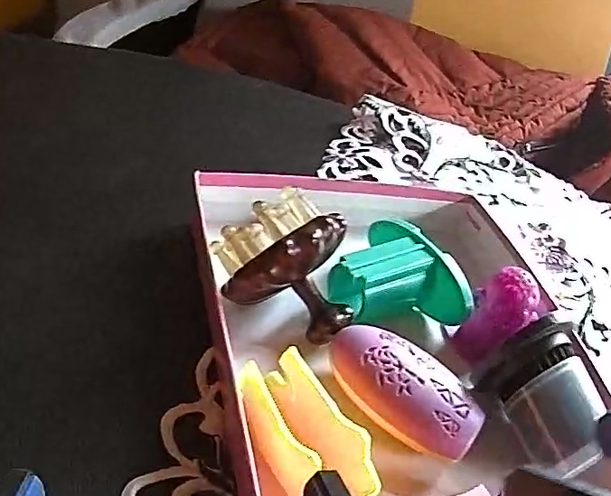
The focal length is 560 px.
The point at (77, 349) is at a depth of 22cm.
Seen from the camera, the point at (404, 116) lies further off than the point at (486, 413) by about 25cm.
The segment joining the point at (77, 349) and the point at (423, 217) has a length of 23cm.
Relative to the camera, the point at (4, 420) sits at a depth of 18cm.
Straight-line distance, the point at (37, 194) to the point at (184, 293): 12cm.
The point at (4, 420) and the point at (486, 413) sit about 20cm from each other.
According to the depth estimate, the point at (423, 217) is 36cm from the camera.
